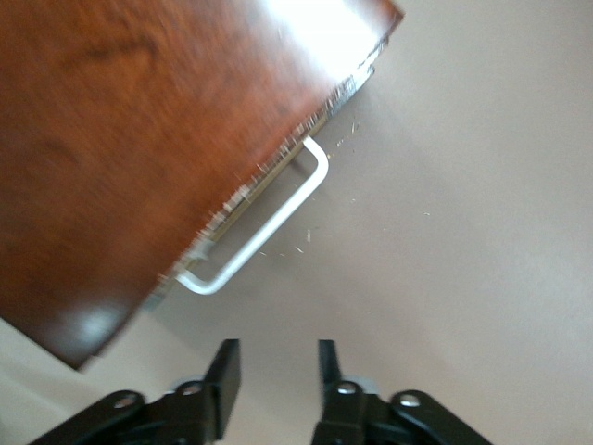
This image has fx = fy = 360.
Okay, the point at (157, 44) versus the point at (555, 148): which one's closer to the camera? Comparing the point at (157, 44) and the point at (555, 148), the smaller distance from the camera belongs to the point at (157, 44).
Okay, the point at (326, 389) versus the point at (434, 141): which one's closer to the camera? Comparing the point at (326, 389) and the point at (434, 141), the smaller distance from the camera belongs to the point at (326, 389).
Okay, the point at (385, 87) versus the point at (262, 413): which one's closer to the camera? Comparing the point at (385, 87) and the point at (262, 413), the smaller distance from the camera belongs to the point at (385, 87).
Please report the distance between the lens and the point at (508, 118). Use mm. The point at (508, 118) lies at roughly 413 millimeters from the camera.
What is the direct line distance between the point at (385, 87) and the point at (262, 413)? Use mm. Taking depth into account, the point at (385, 87) and the point at (262, 413) are 480 millimeters apart.
